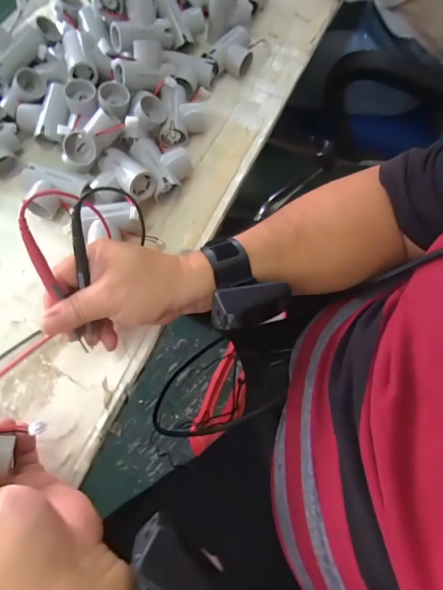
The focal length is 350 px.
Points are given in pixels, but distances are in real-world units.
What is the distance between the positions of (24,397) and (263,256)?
257mm

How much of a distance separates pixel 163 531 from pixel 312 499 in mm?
115

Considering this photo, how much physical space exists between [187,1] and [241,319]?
0.482 metres

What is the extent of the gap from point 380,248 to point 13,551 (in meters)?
0.341

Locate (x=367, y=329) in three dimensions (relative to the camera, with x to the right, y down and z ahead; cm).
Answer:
(11.6, 2.5, 29.5)

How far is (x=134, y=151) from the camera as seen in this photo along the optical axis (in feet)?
1.263

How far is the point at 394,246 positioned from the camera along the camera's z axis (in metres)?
0.328

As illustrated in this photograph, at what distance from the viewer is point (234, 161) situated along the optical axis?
421 mm

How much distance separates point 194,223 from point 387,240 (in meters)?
0.197

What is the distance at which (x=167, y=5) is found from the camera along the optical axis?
0.429 m

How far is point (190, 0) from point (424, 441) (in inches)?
24.04

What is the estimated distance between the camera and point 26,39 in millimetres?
386

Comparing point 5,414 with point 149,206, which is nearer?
point 5,414

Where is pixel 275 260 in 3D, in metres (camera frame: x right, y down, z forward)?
(0.048, -0.033, 0.317)

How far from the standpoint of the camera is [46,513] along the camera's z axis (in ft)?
0.725

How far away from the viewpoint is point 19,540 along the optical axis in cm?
20.3

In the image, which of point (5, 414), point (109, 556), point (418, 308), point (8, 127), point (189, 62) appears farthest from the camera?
point (189, 62)

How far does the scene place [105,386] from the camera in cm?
33.6

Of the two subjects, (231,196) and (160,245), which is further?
(231,196)

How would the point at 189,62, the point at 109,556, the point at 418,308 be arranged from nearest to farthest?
the point at 109,556, the point at 418,308, the point at 189,62

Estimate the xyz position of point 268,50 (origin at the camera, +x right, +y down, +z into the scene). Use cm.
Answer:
(6.7, -35.1, 47.1)

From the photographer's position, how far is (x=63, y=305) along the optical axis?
0.278 m

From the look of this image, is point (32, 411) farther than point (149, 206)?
No
